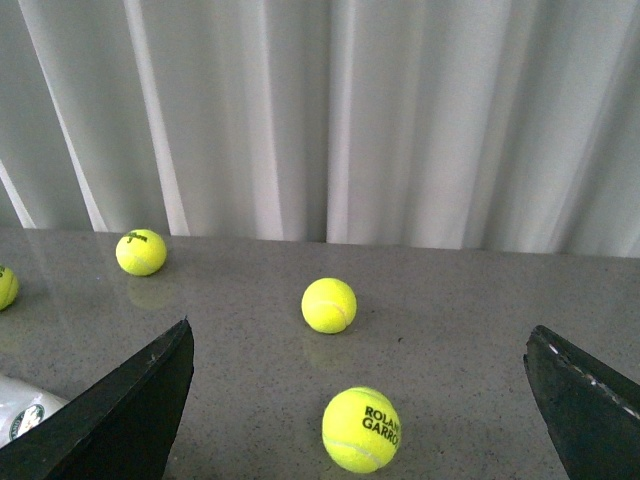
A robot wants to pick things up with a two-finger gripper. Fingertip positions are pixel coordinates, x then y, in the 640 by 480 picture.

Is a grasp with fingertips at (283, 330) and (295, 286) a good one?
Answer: No

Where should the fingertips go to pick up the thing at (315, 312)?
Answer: [[295, 308], [362, 308]]

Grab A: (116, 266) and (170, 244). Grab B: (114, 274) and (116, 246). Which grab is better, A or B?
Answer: A

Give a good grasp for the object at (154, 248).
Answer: [[116, 267], [167, 242]]

